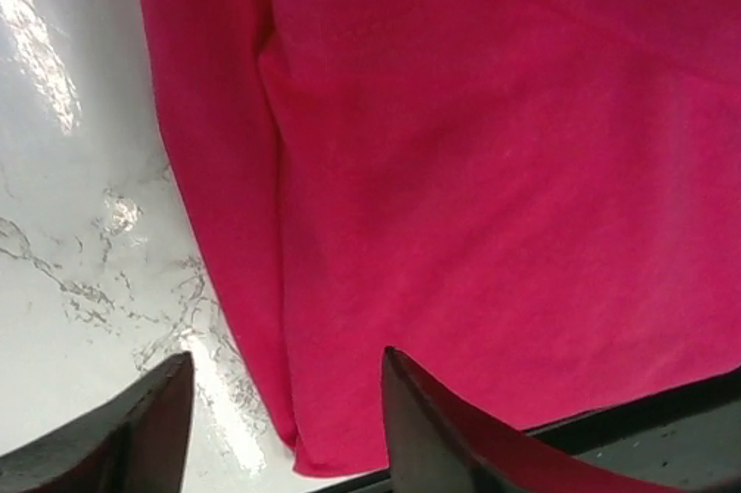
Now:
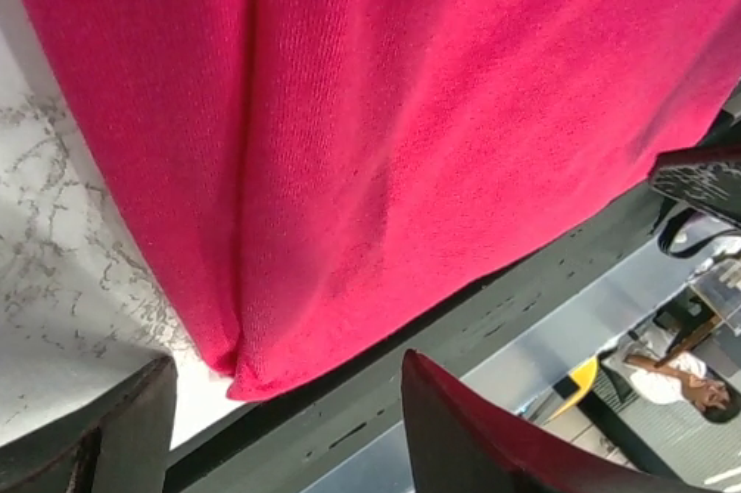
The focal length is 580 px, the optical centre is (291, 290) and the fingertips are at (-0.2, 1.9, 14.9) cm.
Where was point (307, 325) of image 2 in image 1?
[346, 422]
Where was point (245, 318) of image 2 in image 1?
[295, 403]
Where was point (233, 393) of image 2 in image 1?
[296, 467]
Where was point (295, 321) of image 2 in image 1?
[329, 413]
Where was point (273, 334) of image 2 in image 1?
[313, 418]
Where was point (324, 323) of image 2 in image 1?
[363, 424]
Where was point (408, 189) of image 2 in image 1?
[409, 340]
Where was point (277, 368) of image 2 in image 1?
[326, 452]
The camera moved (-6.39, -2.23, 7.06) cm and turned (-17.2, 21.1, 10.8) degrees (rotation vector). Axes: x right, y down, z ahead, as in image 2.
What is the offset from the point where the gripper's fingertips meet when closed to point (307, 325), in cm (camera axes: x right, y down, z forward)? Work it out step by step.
In image 1: (346, 422)
Lens distortion: small
Without the rotation = (346, 422) rotated by (17.2, -21.1, -10.8) degrees = (137, 254)
Parallax in x = 137 - 307 = -170 px
Pixels from centre = 137 - 291 = -154 px
Depth = (focal length * move right - pixels from centre * move ahead) / parallax = (580 * (-6.39) - (-154) * 7.06) / (-170) = (-3706.2 - (-1087.24)) / (-170) = -2618.96 / (-170) = 15.4 cm
Right of the camera = (x - centre x) * depth / focal length = (307 - 291) * 15.4 / 580 = 0.4 cm
Down from the camera = (y - centre y) * depth / focal length = (325 - 290) * 15.4 / 580 = 0.9 cm
From the fingertips = (right, down, depth) - fingertips = (0.4, 0.9, 15.4) - (-0.2, 1.9, 14.9) = (0.6, -1.0, 0.5) cm
Between the fingers? maybe
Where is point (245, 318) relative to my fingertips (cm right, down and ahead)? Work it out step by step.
In image 1: (295, 403)
Lens distortion: small
Without the rotation = (295, 403) rotated by (17.2, -21.1, -10.8) degrees = (79, 246)
Parallax in x = 79 - 245 = -166 px
Pixels from centre = 79 - 291 = -212 px
Depth = (focal length * move right - pixels from centre * move ahead) / parallax = (580 * (-6.39) - (-212) * 7.06) / (-166) = (-3706.2 - (-1496.72)) / (-166) = -2209.48 / (-166) = 13.3 cm
Right of the camera = (x - centre x) * depth / focal length = (245 - 291) * 13.3 / 580 = -1.1 cm
Down from the camera = (y - centre y) * depth / focal length = (318 - 290) * 13.3 / 580 = 0.6 cm
From the fingertips = (right, down, depth) - fingertips = (-1.1, 0.6, 13.3) - (-0.2, 1.9, 14.9) = (-0.9, -1.3, -1.6) cm
Between the fingers? no
